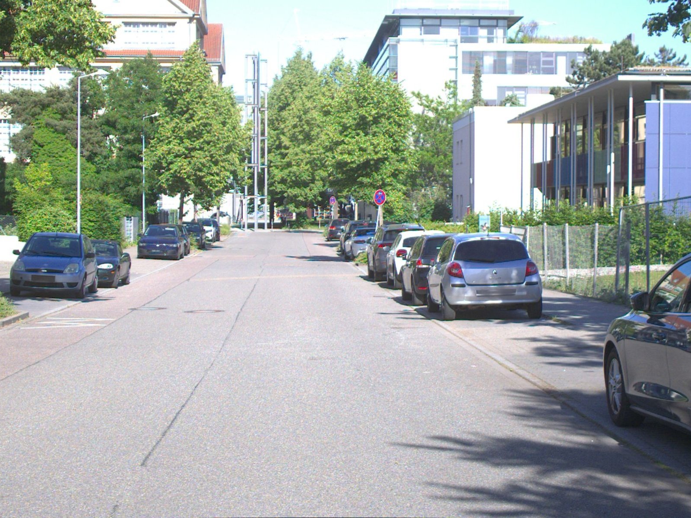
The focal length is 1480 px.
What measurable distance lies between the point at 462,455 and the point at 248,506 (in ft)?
8.10

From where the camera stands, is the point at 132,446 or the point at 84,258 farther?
the point at 84,258

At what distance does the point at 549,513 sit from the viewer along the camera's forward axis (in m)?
8.36

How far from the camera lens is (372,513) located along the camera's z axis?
823 cm

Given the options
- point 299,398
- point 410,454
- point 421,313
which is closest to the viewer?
point 410,454

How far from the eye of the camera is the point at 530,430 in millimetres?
11780

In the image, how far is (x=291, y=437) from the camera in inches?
442

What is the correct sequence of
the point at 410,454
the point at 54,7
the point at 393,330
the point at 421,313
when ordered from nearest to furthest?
the point at 410,454 → the point at 393,330 → the point at 54,7 → the point at 421,313

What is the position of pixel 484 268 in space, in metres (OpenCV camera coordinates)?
(2.33, 0.16, 24.92)

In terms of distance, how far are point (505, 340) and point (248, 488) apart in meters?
12.2

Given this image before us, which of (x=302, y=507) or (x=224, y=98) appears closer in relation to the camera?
(x=302, y=507)

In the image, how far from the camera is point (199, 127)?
7241 centimetres

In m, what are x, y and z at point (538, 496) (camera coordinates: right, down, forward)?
(1.15, 1.41, 8.86)

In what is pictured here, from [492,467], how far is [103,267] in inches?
957

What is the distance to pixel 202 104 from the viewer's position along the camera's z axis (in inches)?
2888

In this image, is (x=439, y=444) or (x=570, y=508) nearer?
(x=570, y=508)

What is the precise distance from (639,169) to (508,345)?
40440 mm

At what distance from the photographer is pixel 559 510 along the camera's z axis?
27.4 feet

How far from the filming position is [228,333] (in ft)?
74.3

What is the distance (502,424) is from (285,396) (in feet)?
9.18

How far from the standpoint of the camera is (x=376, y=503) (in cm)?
855

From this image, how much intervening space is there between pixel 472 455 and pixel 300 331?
12.5m

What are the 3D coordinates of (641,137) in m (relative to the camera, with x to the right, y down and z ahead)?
(13.52, -5.52, 67.92)
